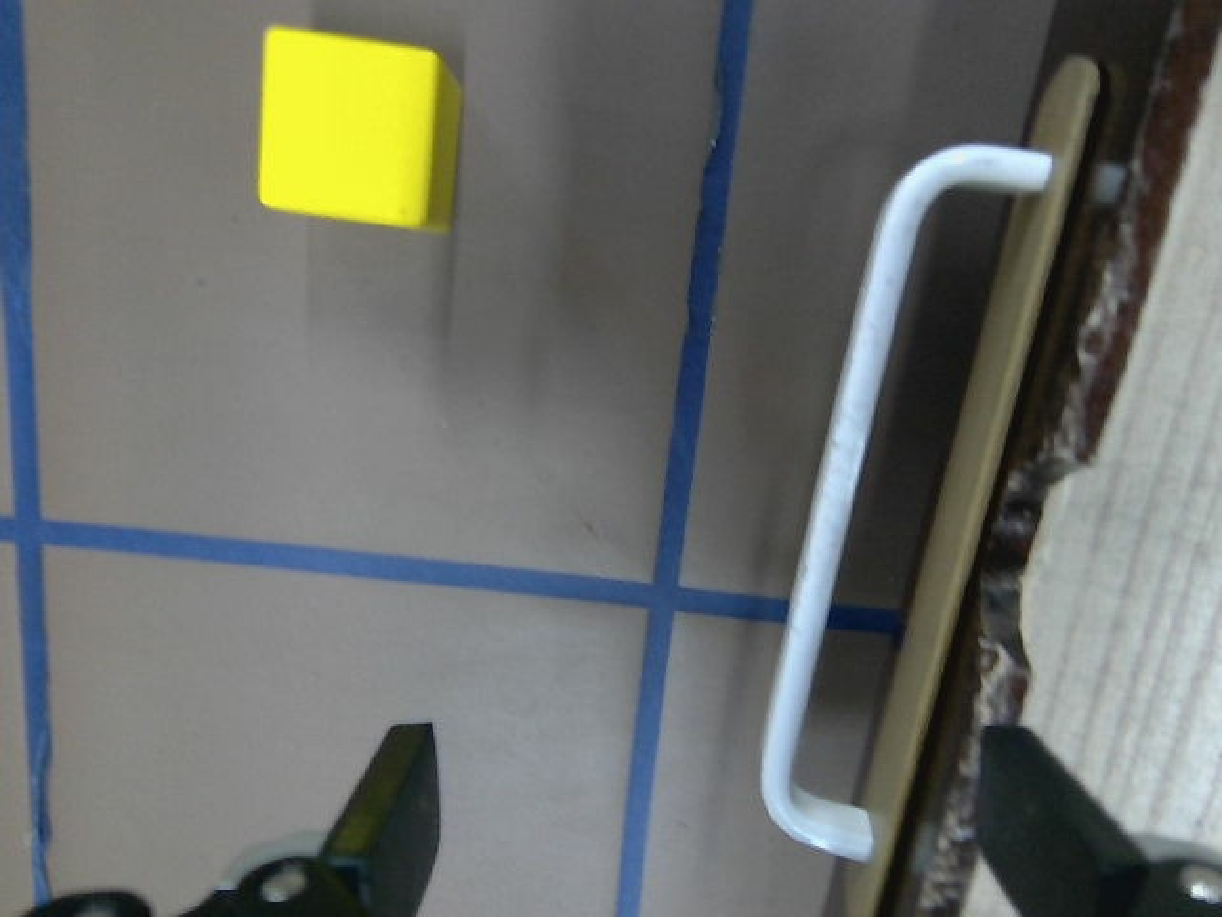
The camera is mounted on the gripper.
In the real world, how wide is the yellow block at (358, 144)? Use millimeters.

59 millimeters

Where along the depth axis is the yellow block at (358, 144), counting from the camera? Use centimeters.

25 centimeters

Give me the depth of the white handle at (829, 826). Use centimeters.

22 centimeters

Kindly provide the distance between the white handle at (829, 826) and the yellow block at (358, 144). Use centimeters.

22 centimeters

